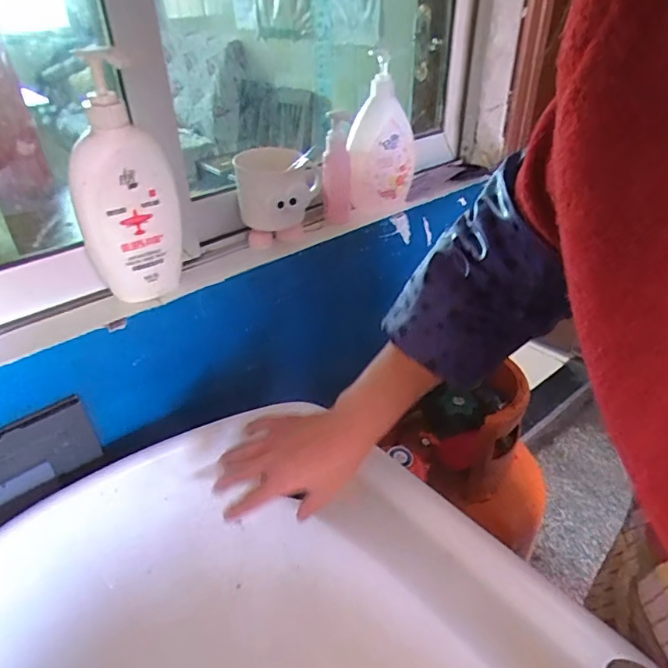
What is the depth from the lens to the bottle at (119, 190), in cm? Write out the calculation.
Edge pixels: (83, 47), (156, 299)
Real size across the line of sight ≈ 26.2 cm
Apparent size = √((156 − 83)² + (299 − 47)²) = 262 px
Focal length ≈ 520 px
Distance from the camera = focal length × real size ÷ apparent size = 520 × 26.2 ÷ 262 = 52.0 cm
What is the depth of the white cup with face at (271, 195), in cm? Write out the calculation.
Edge pixels: (236, 189), (320, 189)
Real size across the line of sight ≈ 10.5 cm
Apparent size = 320 − 236 = 84 px
Distance from the camera = focal length × real size ÷ apparent size = 520 × 10.5 ÷ 84 = 65.0 cm
